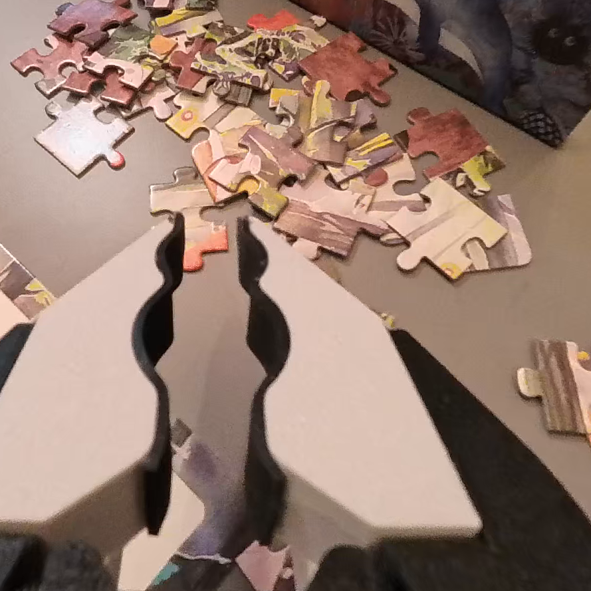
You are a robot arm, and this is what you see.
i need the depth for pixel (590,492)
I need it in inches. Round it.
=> About 7 in from the camera.
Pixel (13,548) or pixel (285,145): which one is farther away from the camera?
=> Pixel (285,145) is deeper.
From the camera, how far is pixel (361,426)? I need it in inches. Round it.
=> Estimated at 3 in.
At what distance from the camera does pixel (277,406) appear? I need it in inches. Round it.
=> Somewhere near 3 in.
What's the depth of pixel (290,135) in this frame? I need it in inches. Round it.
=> 9 in from the camera.
